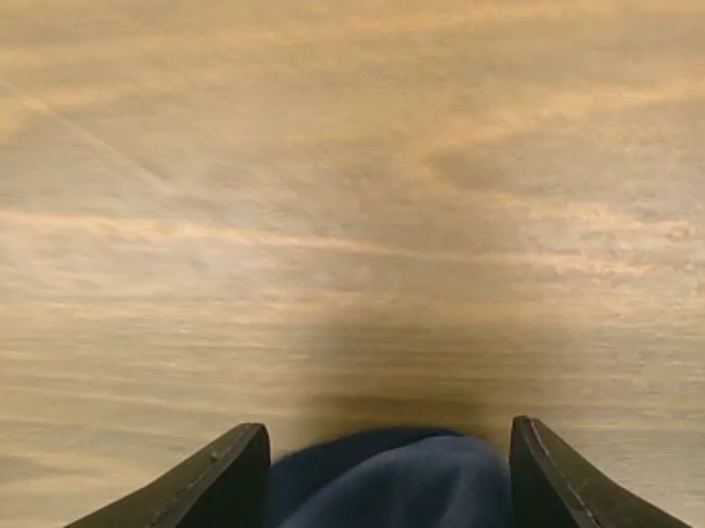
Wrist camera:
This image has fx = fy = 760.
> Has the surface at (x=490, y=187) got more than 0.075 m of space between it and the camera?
Yes.
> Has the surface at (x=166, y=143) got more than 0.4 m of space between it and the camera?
No.
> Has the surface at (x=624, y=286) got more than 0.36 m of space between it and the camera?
No.
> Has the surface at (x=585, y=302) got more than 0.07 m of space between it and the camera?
Yes.
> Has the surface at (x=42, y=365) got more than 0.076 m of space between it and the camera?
Yes.
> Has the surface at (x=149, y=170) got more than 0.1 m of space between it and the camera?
Yes.
